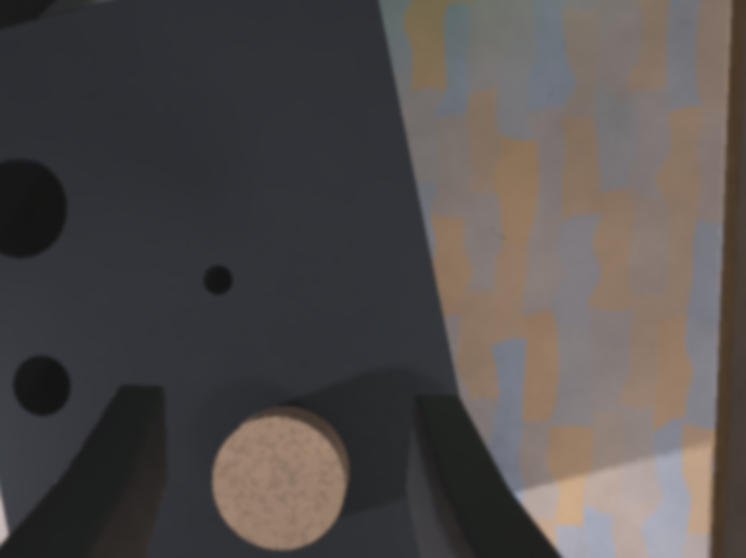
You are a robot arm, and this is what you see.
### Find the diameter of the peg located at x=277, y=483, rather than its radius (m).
0.036

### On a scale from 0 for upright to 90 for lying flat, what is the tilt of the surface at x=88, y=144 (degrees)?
90

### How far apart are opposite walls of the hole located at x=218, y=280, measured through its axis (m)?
0.009

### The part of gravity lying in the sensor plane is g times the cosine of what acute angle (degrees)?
87

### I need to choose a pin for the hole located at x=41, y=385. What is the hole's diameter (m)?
0.018

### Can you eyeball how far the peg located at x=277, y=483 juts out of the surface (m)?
0.015

